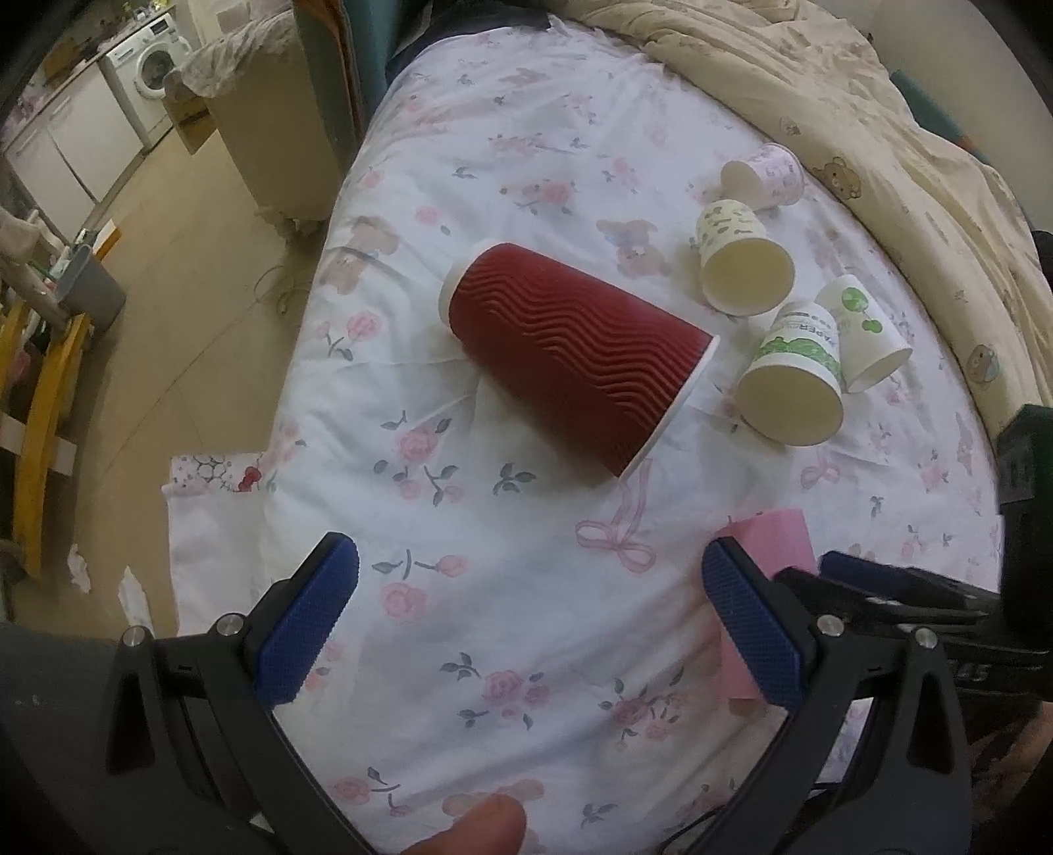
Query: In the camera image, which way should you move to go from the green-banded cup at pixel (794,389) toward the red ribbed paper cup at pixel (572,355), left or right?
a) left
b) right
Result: a
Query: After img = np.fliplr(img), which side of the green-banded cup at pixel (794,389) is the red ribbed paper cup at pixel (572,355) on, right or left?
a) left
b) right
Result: b
